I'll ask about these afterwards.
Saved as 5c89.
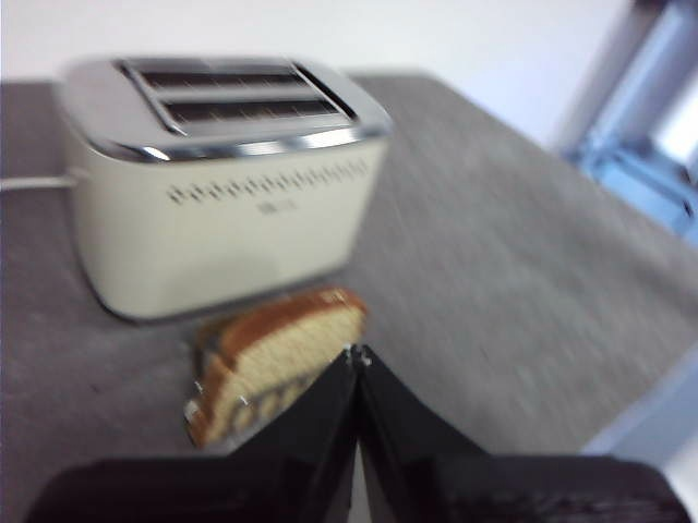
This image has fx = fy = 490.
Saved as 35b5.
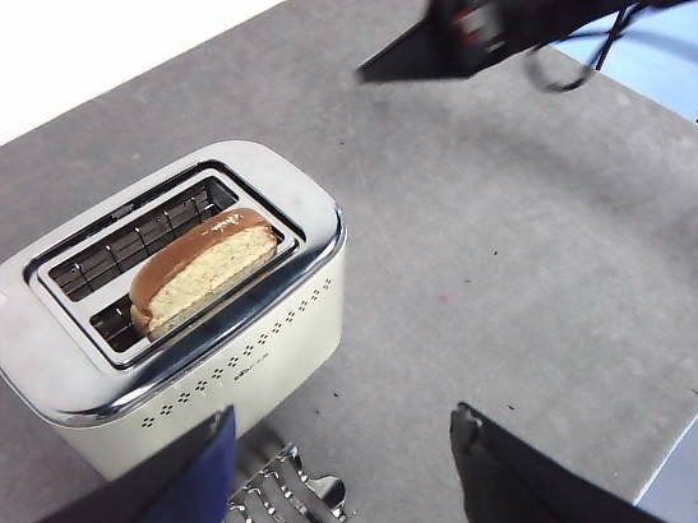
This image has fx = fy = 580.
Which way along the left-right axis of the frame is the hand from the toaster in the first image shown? right
